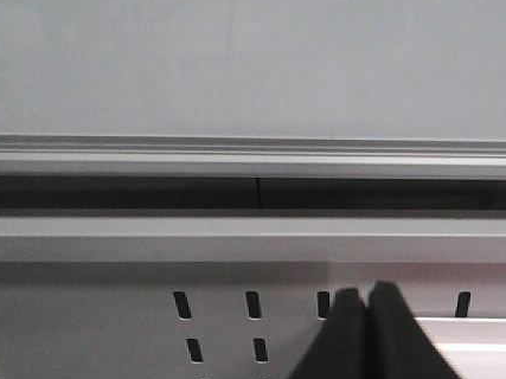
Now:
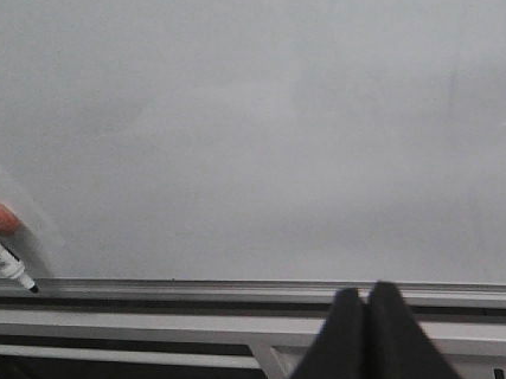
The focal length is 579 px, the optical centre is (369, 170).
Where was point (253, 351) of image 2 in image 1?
out of view
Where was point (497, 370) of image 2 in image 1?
[250, 293]
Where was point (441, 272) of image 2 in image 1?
[165, 117]
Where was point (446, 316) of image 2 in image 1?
[179, 203]
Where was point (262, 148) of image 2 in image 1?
out of view
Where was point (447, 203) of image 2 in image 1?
out of view
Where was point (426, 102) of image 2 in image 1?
out of view
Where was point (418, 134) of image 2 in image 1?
out of view
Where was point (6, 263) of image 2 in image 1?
out of view
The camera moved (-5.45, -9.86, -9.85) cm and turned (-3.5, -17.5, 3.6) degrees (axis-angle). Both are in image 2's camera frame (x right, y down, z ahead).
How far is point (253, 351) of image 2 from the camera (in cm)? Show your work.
Same point in image 1: out of view, so can't triangulate
Depth ≈ 45.5 cm
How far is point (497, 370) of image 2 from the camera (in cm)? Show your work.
Same point in image 1: (250, 293)
Lens distortion: small
Corrected for the turn = (250, 293) rotated by (3.5, 17.5, -3.6) degrees = (436, 256)
Disparity in y = 256 - 370 = -114 px
Pixels from centre = 256 - 170 = 86 px
Depth = (focal length · move down - pixels from centre · move ahead) / disparity = (579 · (-9.86) - 86 · (-9.85)) / (-114) = (-5708.94 - (-847.1)) / (-114) = -4861.84 / (-114) = 42.6 cm
